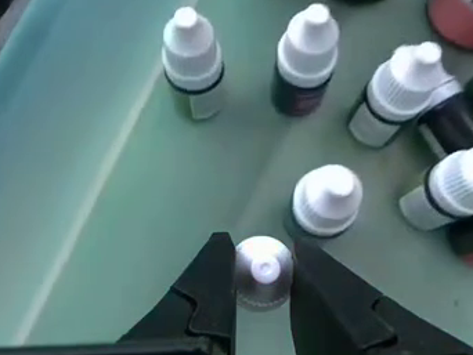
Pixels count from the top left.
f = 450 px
[request] Let's figure out how wide the white-capped bottle at pixel x=192, y=50 is. Report lengths in cm.
[reply] Approx. 1.8 centimetres.
